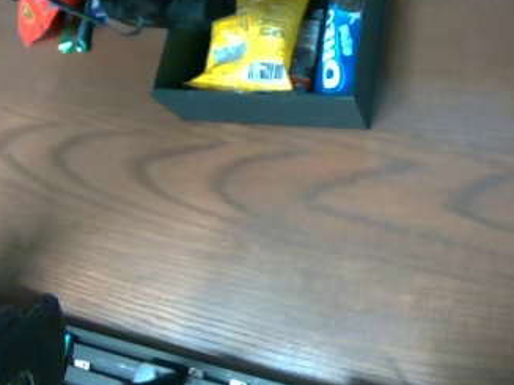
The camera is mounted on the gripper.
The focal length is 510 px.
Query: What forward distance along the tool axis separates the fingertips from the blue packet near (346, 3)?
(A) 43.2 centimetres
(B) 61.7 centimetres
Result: A
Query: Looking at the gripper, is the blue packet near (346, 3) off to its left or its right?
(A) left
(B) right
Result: B
